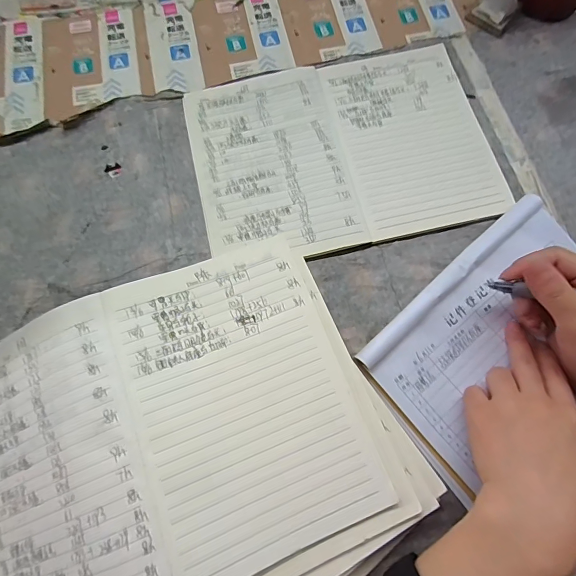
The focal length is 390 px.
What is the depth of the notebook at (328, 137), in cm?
36.9
